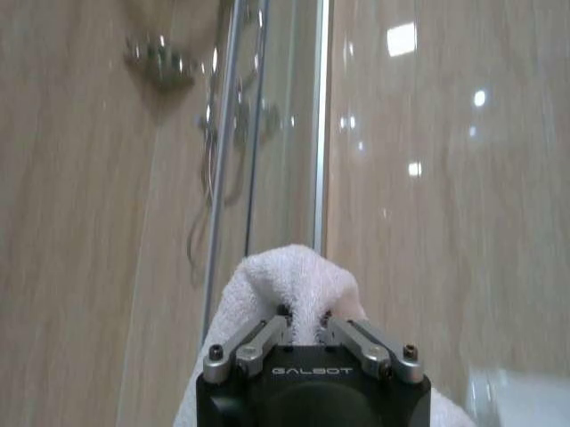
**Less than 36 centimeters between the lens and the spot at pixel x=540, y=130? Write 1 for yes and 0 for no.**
0

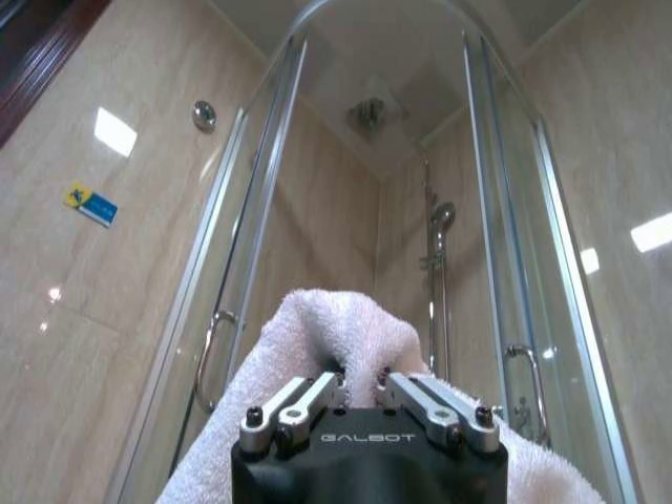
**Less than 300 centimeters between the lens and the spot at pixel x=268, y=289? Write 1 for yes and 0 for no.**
1

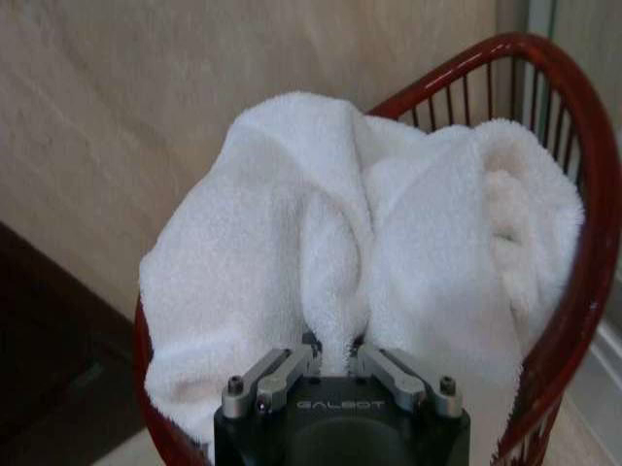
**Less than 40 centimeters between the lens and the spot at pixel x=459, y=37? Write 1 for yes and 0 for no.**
1

